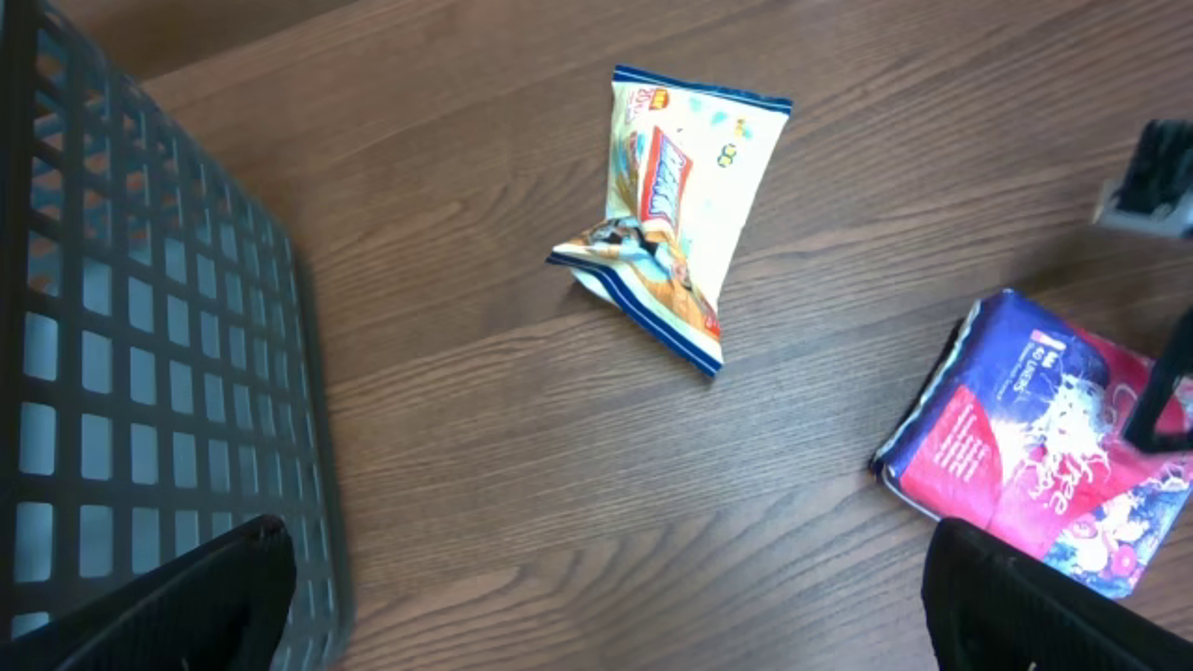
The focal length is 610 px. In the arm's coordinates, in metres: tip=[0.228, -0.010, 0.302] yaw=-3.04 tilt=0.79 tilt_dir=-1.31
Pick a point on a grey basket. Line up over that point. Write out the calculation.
Grey basket: at (163, 438)
Spot straight below the gripper: (674, 540)
Offset right in the image: about -0.219 m
Offset up in the image: about 0.041 m
Image right, in the arm's axes = (cos(yaw), sin(yaw)) = (cos(-3.04), sin(-3.04)) = (-0.995, -0.101)
Image up, in the arm's axes = (-sin(yaw), cos(yaw)) = (0.101, -0.995)
Move = offset right * image right + offset up * image up = -0.219 * (-0.995, -0.101) + 0.041 * (0.101, -0.995) = (0.222, -0.019) m
New position = tip + move = (0.228, -0.010) + (0.222, -0.019) = (0.450, -0.029) m
Distance to move = sqrt(0.222^2 + (-0.019)^2) = 0.223 m
Lined up already (within 0.02 m)? 0.223 >= 0.02, so no
